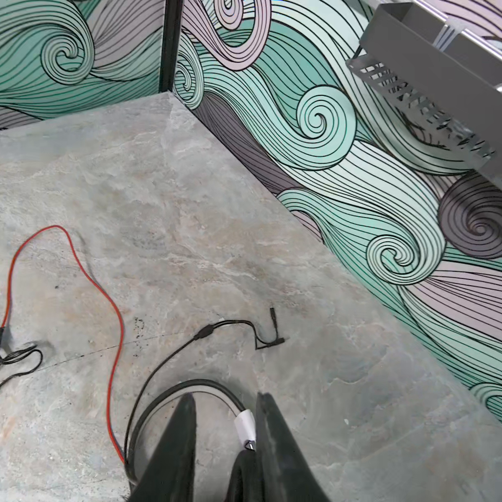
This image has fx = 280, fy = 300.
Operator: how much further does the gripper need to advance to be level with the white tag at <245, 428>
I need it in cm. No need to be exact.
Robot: The white tag at <245, 428>: 17 centimeters.
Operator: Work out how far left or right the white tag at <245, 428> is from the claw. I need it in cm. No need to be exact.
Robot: 3 centimeters to the right to line up with the white tag at <245, 428>.
